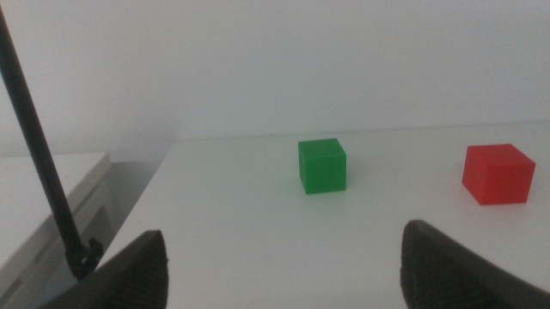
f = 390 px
1. Would choosing the red cube at pixel (499,168) be an error if the request was for whichever of the red cube at pixel (499,168) and the green cube at pixel (321,153) is further right in the image?
no
2. Does moving the red cube at pixel (499,168) to the image centre require decreasing its x-coordinate?
yes
